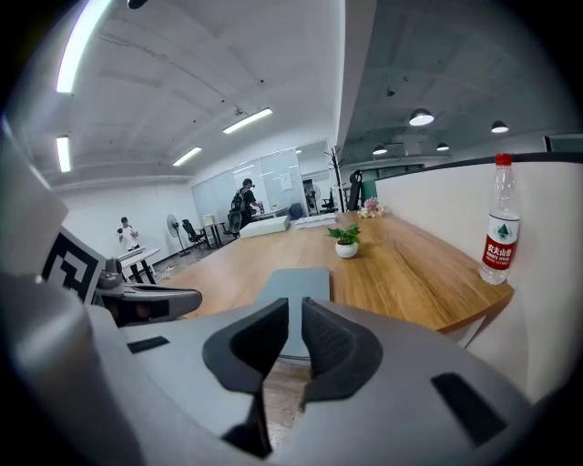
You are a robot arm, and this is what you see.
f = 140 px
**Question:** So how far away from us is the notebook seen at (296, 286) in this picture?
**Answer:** around 0.9 feet

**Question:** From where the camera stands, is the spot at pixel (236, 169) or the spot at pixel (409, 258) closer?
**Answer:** the spot at pixel (409, 258)

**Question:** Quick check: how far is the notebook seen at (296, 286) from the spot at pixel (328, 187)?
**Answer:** around 14.9 feet

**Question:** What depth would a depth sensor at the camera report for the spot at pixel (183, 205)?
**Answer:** around 13.8 feet

